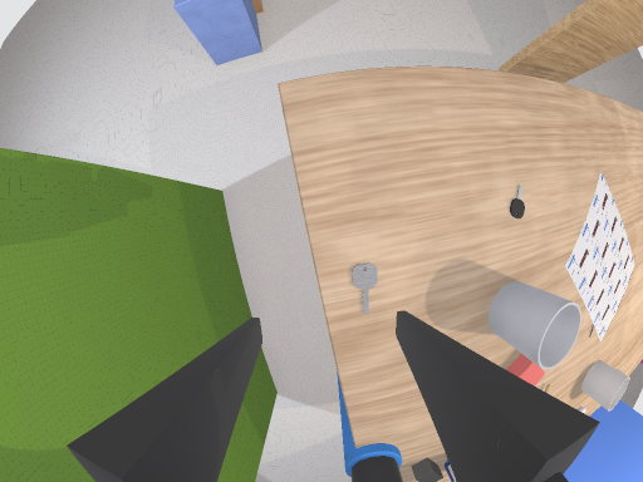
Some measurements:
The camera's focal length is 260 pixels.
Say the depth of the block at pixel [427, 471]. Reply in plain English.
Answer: Close to 27.0 centimeters.
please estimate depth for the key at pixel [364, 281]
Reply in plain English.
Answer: Close to 26.3 centimeters.
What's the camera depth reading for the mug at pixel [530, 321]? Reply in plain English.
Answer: 19.3 centimeters or so.
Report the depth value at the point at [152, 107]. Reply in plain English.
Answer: 84.7 centimeters from the camera.
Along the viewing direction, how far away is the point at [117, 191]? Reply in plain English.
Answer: Its depth is about 34.4 centimeters.
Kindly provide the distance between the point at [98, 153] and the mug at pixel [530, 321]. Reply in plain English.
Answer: Somewhere around 156.0 centimeters.
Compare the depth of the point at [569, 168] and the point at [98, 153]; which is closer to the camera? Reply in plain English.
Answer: Pretty sure it's the point at [569, 168].
